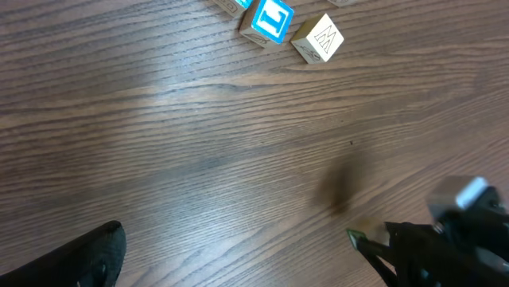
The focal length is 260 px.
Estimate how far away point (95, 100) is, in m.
0.198
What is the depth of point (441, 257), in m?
0.070
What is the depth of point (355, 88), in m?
0.291
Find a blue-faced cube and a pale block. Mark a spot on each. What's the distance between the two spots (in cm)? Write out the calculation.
Blue-faced cube: at (269, 15), depth ≈ 20.4 cm
Pale block: at (316, 40), depth ≈ 22.5 cm
Gap across the image ≈ 4.4 cm
Depth gap = 22.5 - 20.4 = 2.1 cm
Straight-line distance = √(gap across the image² + depth gap²) = √(4.4² + 2.1²) = 4.9 cm
